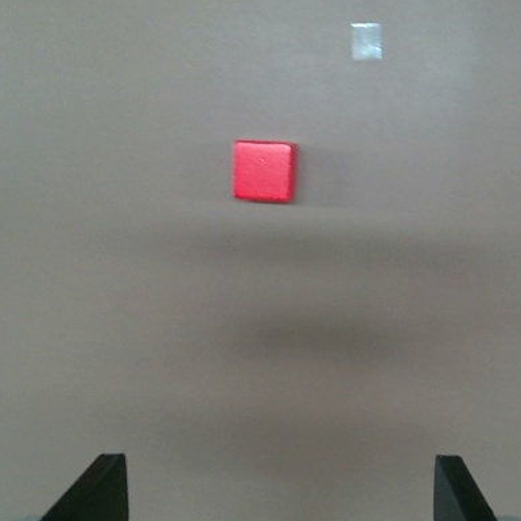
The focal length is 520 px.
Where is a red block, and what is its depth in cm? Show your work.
Position in the image: (264, 163)
Edge pixels: (233, 169), (294, 173)
Size in pixels = √((294 − 233)² + (173 − 169)²) = 61 px
Physical size ≈ 5.1 cm
Distance from the camera = focal length × physical size / size in pixels = 520 × 5.1 / 61 = 43.5 cm
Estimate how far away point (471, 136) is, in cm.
46.8
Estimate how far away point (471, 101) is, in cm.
46.0
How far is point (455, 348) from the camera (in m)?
0.520
